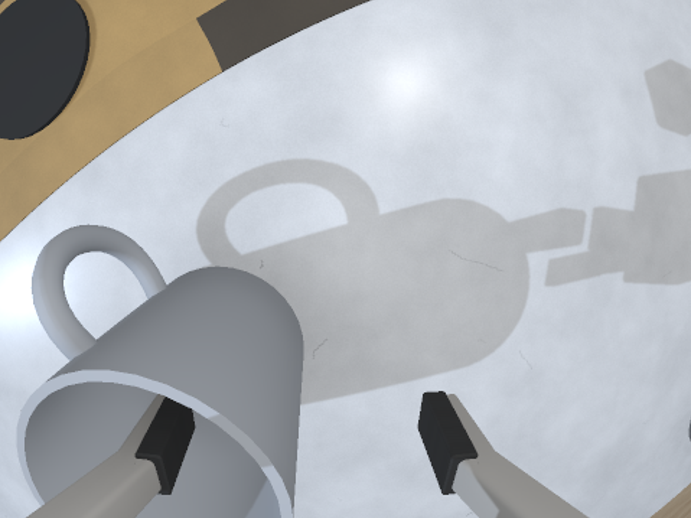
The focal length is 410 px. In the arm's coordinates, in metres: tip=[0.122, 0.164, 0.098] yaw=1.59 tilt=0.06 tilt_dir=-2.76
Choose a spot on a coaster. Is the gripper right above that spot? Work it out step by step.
Coaster: at (29, 64)
Going straight down, the gripper lands at: (310, 317)
Error right in the picture ≈ -0.146 m
Error up in the picture ≈ 0.136 m
Picture right, in the arm's axes = (cos(yaw), sin(yaw)) = (cos(1.59), sin(1.59)) = (-0.019, 1.000)
Picture up, in the arm's axes = (-sin(yaw), cos(yaw)) = (-1.000, -0.019)
Move = error right × picture right + error up × picture up = -0.146 × (-0.019, 1.000) + 0.136 × (-1.000, -0.019) = (-0.133, -0.149) m
New position = tip + move = (0.122, 0.164) + (-0.133, -0.149) = (-0.011, 0.015) m
Length of the move = √((-0.133)² + (-0.149)²) = 0.200 m
Lined up (within 0.02 m)? 0.200 ≥ 0.02, so no
